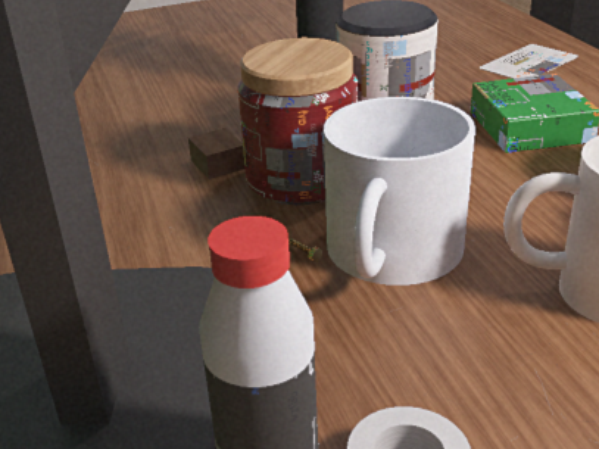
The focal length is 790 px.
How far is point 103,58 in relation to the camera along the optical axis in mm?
867

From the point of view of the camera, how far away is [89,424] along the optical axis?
15.15 inches

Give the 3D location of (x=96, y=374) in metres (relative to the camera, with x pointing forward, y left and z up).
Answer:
(0.367, 0.097, -0.071)

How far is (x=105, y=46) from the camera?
35.44 inches

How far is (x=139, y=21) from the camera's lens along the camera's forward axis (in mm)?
973

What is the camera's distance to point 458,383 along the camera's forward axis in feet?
1.363

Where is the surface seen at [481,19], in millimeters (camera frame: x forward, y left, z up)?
(905, -204, 229)

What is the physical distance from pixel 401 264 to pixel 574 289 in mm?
99

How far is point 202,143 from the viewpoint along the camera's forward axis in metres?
0.625

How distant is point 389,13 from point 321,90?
0.101 meters

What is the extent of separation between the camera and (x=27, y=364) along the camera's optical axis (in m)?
0.425

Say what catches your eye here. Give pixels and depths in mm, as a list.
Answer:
- card (529,62): 787 mm
- block (217,153): 610 mm
- mug (402,189): 454 mm

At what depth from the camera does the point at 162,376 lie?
413mm
